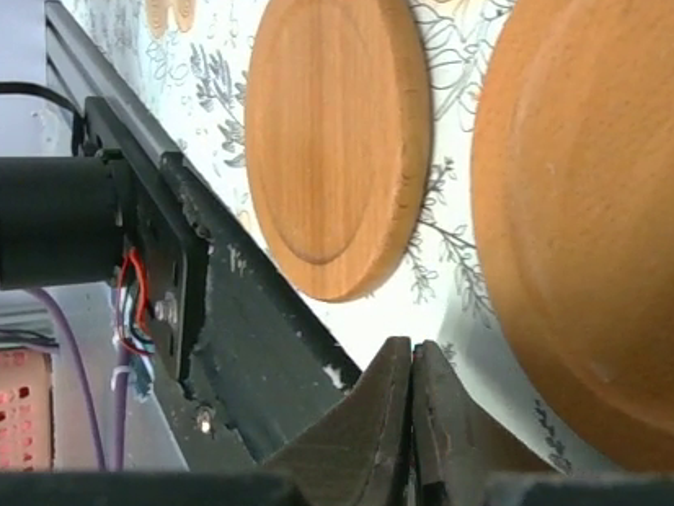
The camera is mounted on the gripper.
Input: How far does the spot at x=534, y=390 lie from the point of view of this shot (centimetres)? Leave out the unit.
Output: 12.9
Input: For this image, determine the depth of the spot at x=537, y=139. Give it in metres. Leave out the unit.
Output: 0.115
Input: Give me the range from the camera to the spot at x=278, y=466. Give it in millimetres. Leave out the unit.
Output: 84
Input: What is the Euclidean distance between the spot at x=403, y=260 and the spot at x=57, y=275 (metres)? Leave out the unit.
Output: 0.228
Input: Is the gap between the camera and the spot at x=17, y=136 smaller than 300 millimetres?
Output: Nope
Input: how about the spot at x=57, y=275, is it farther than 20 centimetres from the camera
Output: Yep
